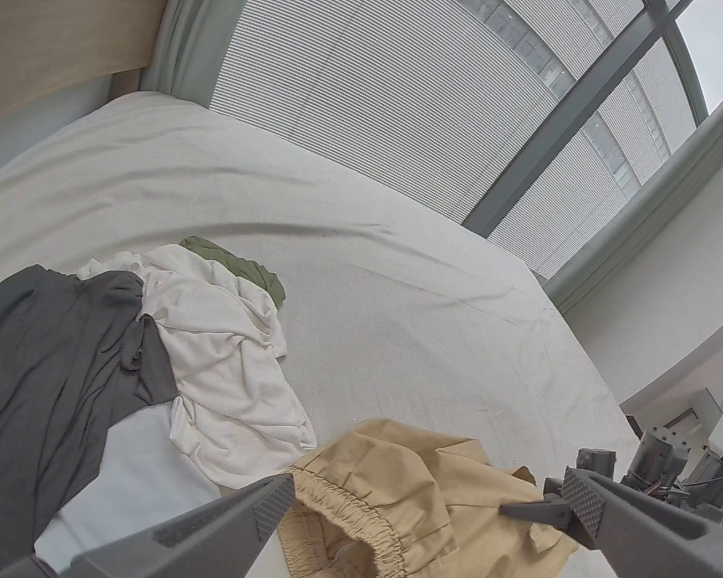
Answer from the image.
Can you estimate how far the point at (543, 343) is from the point at (393, 80)? [millimetres] Format: JSON
=> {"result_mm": 1146}
Find which of the point at (653, 252) and the point at (432, 289) lies farther from the camera. Format: JSON
=> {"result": "point at (653, 252)"}
The point at (328, 180) and the point at (393, 80): how much farther off is the second one? [millimetres] Format: JSON
=> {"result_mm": 137}
please estimate depth for the point at (543, 343)
[millimetres] Format: JSON
=> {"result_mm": 799}
What's the z-distance of the point at (498, 183) from the camera? [millimetres] Format: JSON
=> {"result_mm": 1367}
So how far is the point at (234, 384) from the point at (328, 180)? [millimetres] Format: JSON
=> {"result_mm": 754}
